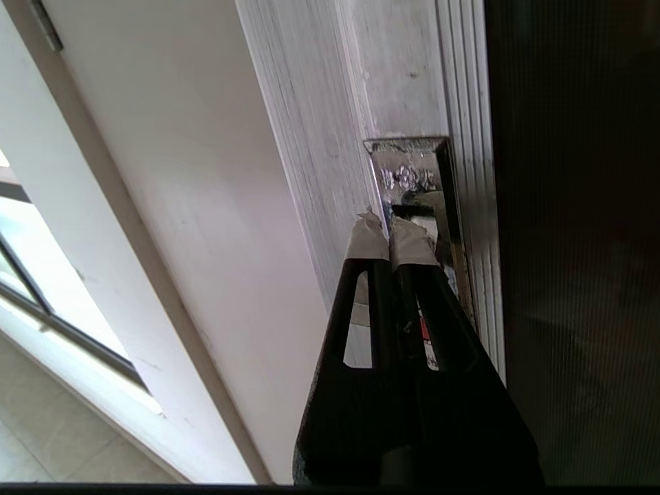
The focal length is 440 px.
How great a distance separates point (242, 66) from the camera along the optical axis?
1.385ft

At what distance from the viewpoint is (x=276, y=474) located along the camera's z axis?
1058 mm

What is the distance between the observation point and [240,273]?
0.629 meters

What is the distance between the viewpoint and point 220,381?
92.5 cm

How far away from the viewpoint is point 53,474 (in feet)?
6.428
